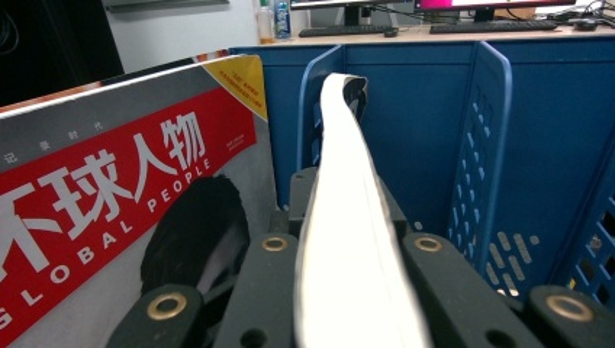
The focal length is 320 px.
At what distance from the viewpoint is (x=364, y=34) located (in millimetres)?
1402

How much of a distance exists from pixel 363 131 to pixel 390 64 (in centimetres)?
5.0

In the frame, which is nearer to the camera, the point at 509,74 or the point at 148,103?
the point at 509,74

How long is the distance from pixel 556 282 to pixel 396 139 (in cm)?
16.2

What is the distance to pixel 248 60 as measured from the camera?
0.708ft

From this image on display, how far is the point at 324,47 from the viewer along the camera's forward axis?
0.688 ft

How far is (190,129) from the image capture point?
0.585 feet

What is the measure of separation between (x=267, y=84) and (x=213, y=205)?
3.81 inches

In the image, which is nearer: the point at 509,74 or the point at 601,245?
the point at 509,74

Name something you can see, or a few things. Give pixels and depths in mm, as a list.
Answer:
- red-and-grey magazine (131, 210): 140 mm

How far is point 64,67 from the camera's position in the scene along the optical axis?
1.240 m

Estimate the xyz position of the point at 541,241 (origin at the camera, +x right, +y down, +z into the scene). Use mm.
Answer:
(173, 49, 229)

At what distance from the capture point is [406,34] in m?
1.304

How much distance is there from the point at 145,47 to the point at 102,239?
64.29 inches

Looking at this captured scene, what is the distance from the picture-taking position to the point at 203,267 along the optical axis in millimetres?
188

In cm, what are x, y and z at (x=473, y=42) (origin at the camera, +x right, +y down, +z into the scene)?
(9.8, -7.7, 18.3)

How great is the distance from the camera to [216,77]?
20.0 cm

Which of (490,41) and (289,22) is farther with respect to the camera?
(289,22)
